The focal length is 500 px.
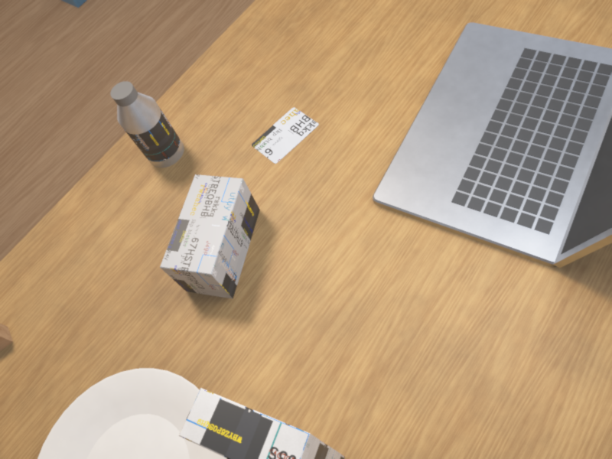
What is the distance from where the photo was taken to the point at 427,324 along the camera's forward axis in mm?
544

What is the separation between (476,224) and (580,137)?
0.171 m

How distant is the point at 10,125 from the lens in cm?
193.8

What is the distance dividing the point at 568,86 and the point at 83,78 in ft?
6.087

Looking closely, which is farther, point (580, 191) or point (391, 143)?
point (391, 143)

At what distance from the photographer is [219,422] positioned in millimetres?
355

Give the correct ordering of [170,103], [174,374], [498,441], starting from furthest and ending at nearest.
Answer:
1. [170,103]
2. [174,374]
3. [498,441]

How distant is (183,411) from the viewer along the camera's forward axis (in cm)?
54.0

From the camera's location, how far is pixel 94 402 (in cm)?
55.9

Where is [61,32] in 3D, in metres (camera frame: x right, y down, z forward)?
(-1.048, -0.845, 2.161)

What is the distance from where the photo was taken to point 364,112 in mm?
702

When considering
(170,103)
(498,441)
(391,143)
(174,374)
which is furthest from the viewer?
(170,103)

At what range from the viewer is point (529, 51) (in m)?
0.679

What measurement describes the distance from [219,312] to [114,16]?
1973mm

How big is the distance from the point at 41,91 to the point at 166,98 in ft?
4.921

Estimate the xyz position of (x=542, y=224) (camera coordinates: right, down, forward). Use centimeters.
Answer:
(26.2, -0.6, 55.9)

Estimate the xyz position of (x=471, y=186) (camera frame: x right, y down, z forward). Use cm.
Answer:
(19.7, -5.1, 59.9)

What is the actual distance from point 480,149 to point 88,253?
529 mm

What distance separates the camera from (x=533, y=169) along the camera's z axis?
593 mm

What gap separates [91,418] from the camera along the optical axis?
556 mm

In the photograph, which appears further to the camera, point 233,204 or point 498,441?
point 233,204

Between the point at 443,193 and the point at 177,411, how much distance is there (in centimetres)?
39.1
